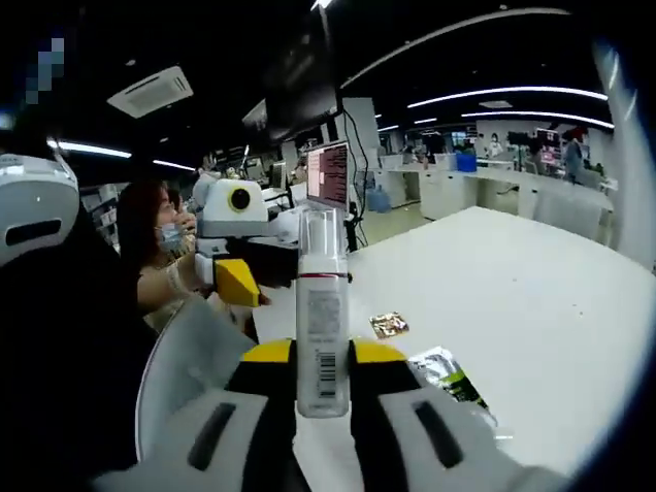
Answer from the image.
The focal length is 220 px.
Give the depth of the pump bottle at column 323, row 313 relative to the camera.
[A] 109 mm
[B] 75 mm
A

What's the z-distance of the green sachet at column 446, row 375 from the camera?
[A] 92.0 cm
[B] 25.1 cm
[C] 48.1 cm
B

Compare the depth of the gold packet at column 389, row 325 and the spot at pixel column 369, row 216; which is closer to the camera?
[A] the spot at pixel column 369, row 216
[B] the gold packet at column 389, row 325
B

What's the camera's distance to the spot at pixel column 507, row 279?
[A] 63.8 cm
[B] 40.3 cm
B

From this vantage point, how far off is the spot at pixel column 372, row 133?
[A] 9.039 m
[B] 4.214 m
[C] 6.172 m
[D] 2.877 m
B

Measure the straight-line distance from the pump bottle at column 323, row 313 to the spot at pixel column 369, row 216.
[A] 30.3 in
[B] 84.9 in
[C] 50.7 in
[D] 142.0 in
D

